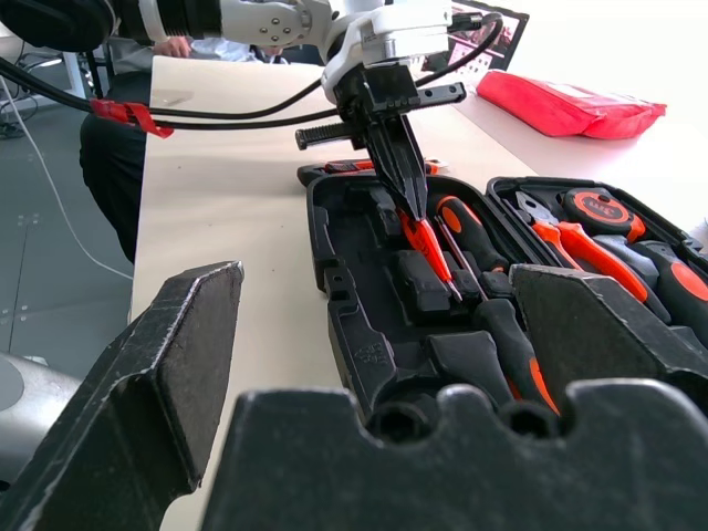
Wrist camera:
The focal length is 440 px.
* **camera range to the surface at 419,241:** 27.7 centimeters.
* **the surface at 168,370 camera depth:** 6.1 centimeters.
* **shallower of the surface at 448,345 and the surface at 608,343:** The surface at 608,343.
* **deeper object, the surface at 628,146 vs the surface at 491,153:** The surface at 628,146.
* **range to the surface at 158,178:** 35.3 centimeters.
